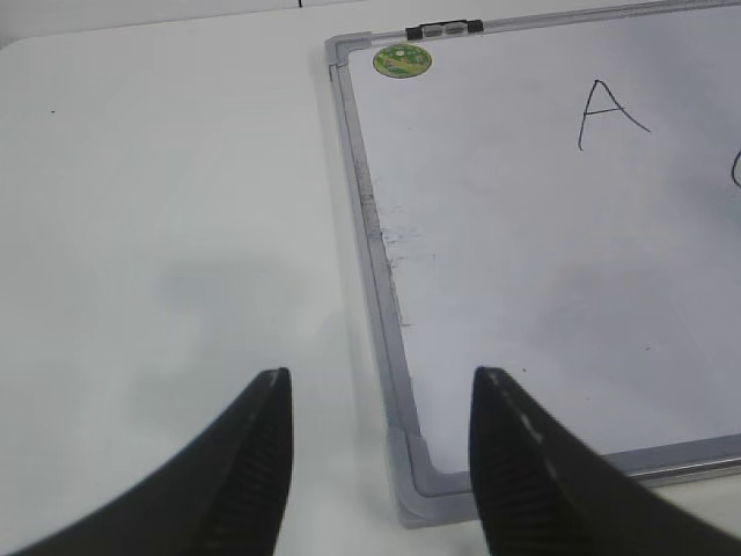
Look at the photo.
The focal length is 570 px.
1. For the next grasp on the board at (547,180), shift left or shift right? Reply in plain English.
The board at (547,180)? right.
2. Estimate how much forward motion is left before the fingertips draw even with the board at (547,180). Reply in plain English.
It's 33.4 centimeters.
